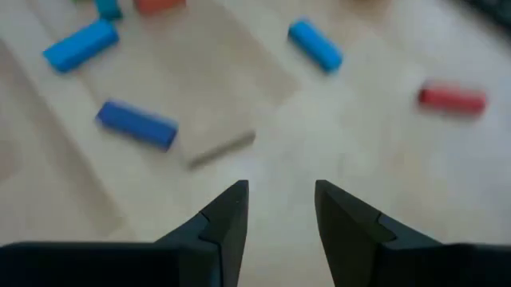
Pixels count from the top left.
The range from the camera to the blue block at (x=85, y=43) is 28.3 cm.
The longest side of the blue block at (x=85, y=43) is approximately 7.6 cm.
